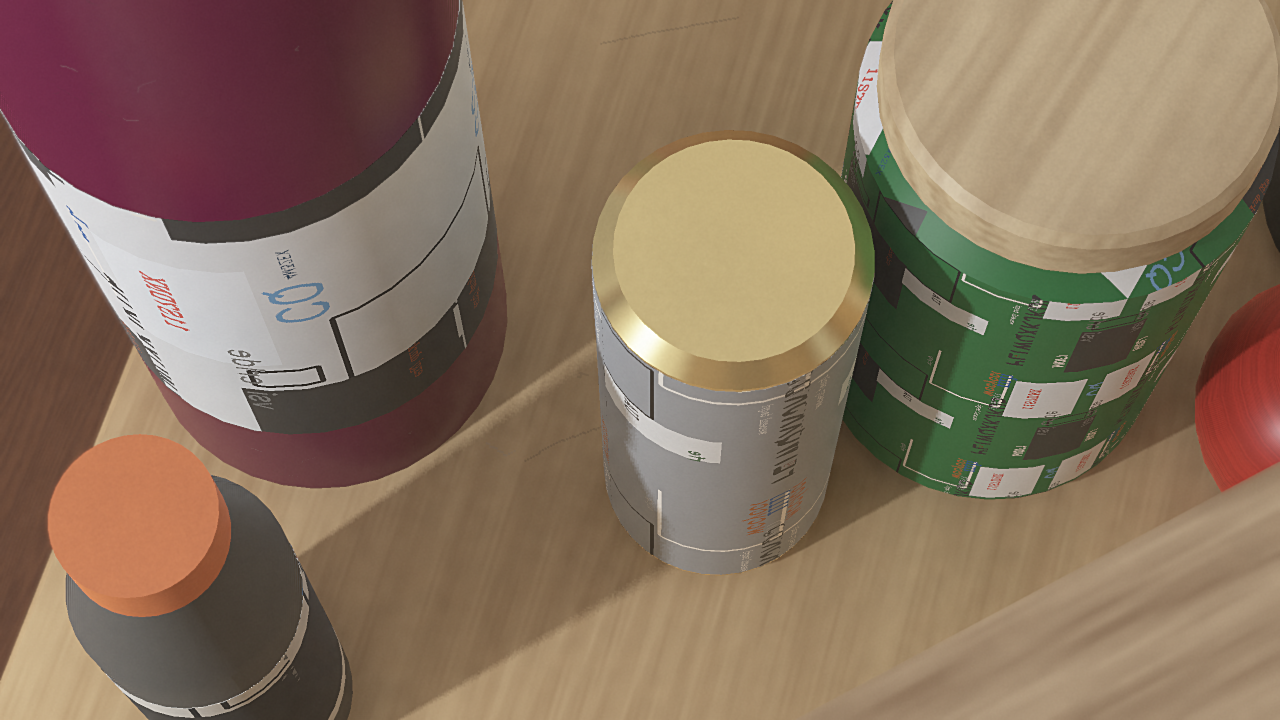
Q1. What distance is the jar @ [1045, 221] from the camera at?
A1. About 42.4cm.

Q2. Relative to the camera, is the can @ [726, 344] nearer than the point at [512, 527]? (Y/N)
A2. Y.

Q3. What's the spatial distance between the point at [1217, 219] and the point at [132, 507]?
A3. About 20.3cm.

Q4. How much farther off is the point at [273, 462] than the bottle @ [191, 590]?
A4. About 12.9cm.

